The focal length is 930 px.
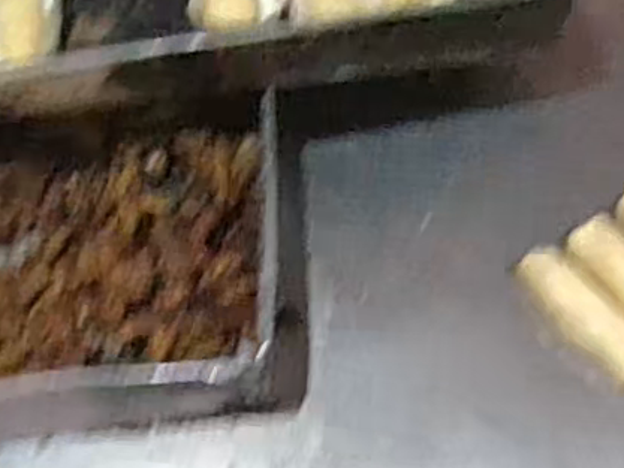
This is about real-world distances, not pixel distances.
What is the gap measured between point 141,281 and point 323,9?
0.728ft

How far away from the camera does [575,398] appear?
554mm

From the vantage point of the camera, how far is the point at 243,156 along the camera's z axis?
65.0 centimetres

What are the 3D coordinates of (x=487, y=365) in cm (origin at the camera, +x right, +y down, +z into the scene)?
(10.8, 8.1, 57.3)

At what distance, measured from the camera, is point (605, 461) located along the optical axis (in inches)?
20.97

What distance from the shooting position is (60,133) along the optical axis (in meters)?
0.678

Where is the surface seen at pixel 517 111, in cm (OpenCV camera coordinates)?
(14.2, -8.5, 64.1)

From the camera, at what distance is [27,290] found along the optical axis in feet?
2.012

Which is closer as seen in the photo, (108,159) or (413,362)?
(413,362)

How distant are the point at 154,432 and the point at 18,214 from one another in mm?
194

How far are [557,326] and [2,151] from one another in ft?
1.329

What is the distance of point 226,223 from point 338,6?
168 millimetres

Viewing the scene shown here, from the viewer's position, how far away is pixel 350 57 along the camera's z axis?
625mm

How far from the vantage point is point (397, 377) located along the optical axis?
0.577 m

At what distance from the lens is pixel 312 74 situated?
24.63 inches

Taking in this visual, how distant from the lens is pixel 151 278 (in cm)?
60.7

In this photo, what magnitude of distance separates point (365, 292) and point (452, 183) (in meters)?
0.098

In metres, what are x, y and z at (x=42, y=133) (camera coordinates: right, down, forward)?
(-0.197, -0.073, 0.681)

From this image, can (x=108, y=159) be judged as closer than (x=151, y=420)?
No

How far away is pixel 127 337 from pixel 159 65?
0.175 metres

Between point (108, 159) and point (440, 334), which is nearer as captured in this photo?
point (440, 334)
